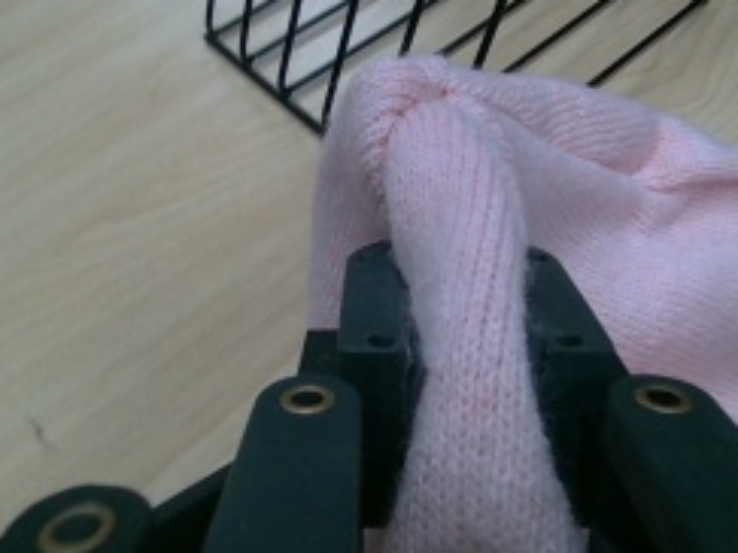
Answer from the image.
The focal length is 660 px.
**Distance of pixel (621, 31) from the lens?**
Approximately 303 mm.

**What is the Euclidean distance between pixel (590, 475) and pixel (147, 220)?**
Approximately 226 mm.

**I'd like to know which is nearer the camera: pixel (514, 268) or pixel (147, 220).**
Pixel (514, 268).

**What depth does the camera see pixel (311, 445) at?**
Approximately 66 mm.

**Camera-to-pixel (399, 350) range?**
Approximately 79 mm.

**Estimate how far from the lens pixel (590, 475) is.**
Approximately 79 mm.

